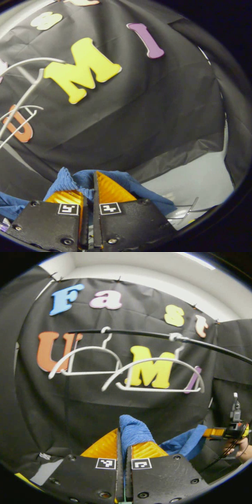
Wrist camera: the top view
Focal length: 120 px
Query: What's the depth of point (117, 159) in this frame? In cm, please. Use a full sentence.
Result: Measured from the camera, point (117, 159) is 87.0 cm away.
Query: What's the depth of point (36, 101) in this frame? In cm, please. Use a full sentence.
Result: Measured from the camera, point (36, 101) is 48.9 cm away.
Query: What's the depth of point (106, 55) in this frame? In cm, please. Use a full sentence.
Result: Measured from the camera, point (106, 55) is 45.6 cm away.
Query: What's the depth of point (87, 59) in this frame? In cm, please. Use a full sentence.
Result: Measured from the camera, point (87, 59) is 43.9 cm away.
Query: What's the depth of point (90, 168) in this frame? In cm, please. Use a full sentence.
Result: Measured from the camera, point (90, 168) is 83.6 cm away.
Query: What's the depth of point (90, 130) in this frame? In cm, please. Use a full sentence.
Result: Measured from the camera, point (90, 130) is 66.4 cm away.
